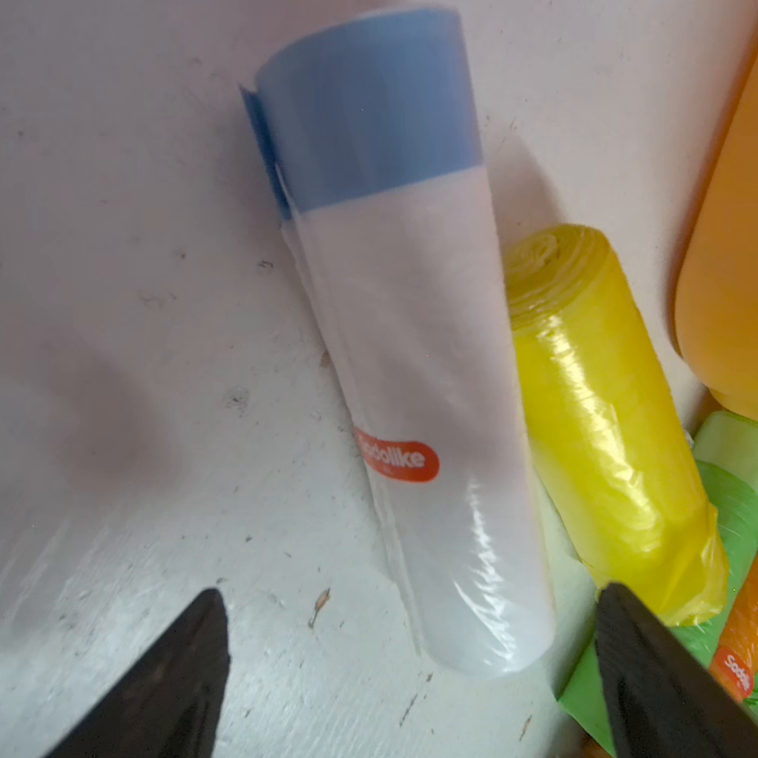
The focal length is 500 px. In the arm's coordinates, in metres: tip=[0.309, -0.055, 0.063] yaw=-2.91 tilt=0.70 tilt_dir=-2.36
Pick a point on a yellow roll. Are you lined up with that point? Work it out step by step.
Yellow roll: at (603, 406)
Where the gripper would land if it went straight down: (301, 514)
Error right in the image ≈ 0.071 m
Error up in the image ≈ 0.026 m
Image right, in the arm's axes = (cos(yaw), sin(yaw)) = (cos(-2.91), sin(-2.91)) = (-0.973, -0.230)
Image up, in the arm's axes = (-sin(yaw), cos(yaw)) = (0.230, -0.973)
Move = error right × image right + error up × image up = 0.071 × (-0.973, -0.230) + 0.026 × (0.230, -0.973) = (-0.063, -0.042) m
New position = tip + move = (0.309, -0.055) + (-0.063, -0.042) = (0.246, -0.097) m
Length of the move = √((-0.063)² + (-0.042)²) = 0.076 m
Lined up (within 0.02 m)? 0.076 ≥ 0.02, so no
